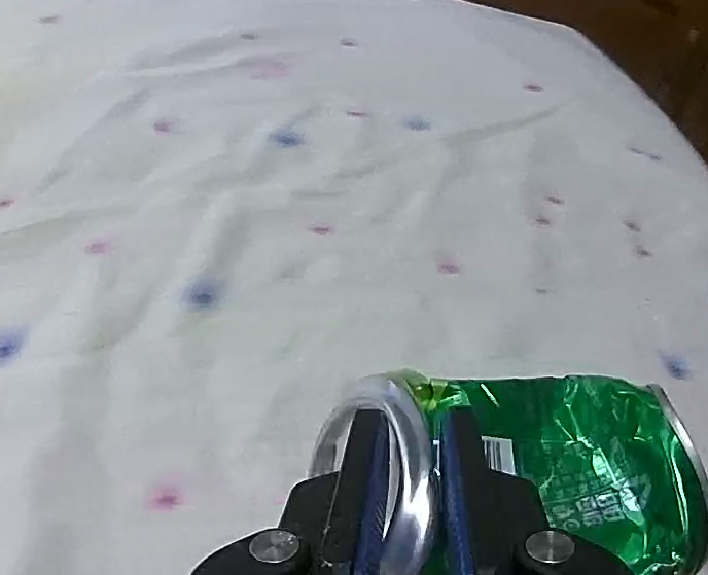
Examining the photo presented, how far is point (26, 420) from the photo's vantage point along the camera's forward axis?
0.592 ft

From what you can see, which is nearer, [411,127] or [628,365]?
[628,365]

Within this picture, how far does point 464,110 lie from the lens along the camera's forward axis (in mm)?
348

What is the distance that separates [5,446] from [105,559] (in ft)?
0.16

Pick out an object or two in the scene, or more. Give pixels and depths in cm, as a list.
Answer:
- flowery white tablecloth (232, 207): 25.9 cm
- squashed green can (569, 484): 11.9 cm

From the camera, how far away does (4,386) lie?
7.29 inches

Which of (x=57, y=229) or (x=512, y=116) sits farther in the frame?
(x=512, y=116)

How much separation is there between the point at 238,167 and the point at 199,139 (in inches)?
1.01

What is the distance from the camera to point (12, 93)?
10.84 inches

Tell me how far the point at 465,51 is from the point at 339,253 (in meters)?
0.21

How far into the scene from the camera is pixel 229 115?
29.8 centimetres

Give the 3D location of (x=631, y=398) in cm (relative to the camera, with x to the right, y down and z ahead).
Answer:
(6.0, 2.5, 12.8)

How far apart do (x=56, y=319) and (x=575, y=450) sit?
0.17 m

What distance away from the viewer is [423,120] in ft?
1.09

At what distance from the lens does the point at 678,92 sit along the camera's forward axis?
0.77 metres

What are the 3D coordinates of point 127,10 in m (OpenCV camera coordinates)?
(-0.141, -0.166, 0.343)

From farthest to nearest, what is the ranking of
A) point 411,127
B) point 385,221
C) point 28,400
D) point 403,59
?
point 403,59, point 411,127, point 385,221, point 28,400

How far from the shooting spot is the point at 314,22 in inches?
14.88
